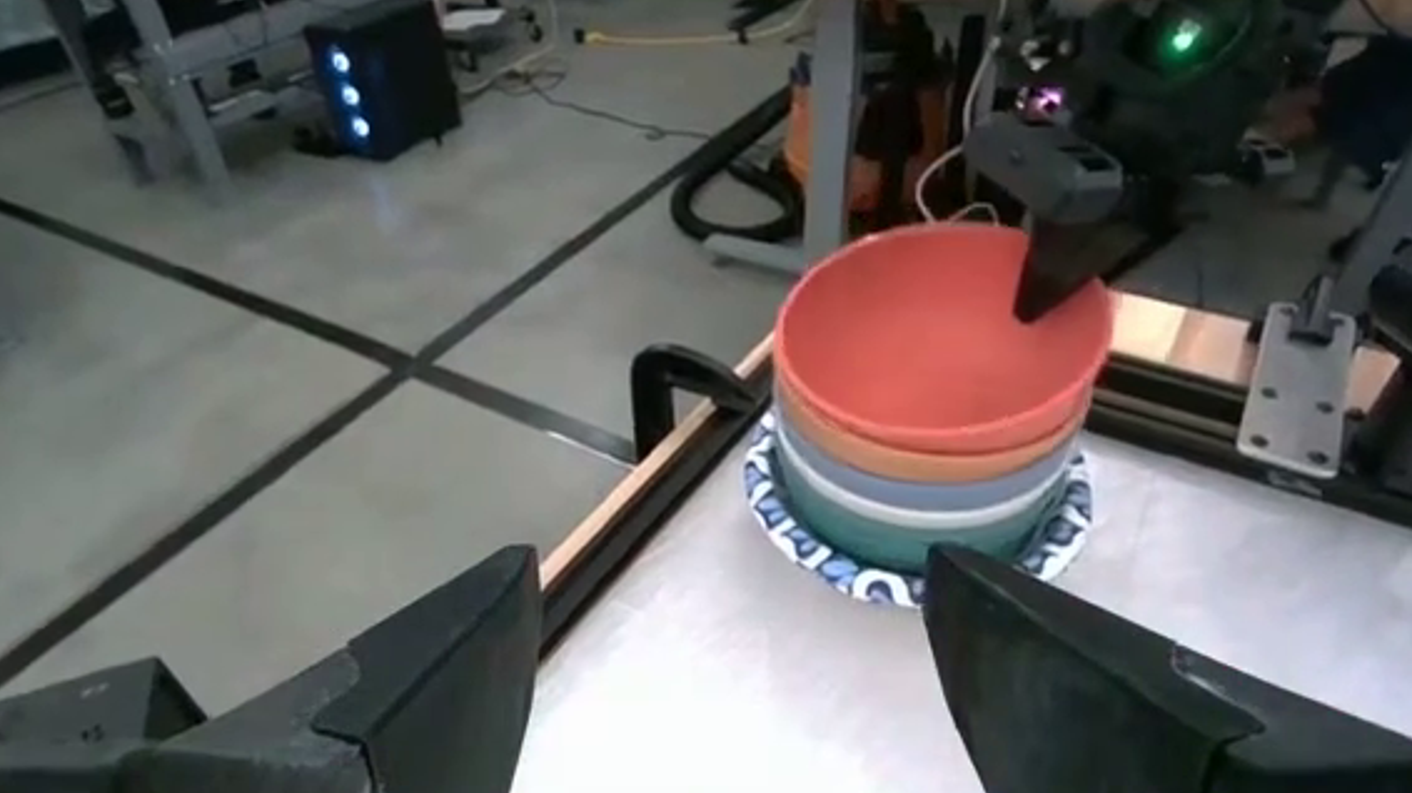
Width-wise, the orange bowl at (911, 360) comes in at 143 millimetres.
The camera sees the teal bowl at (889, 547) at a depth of 401 millimetres.
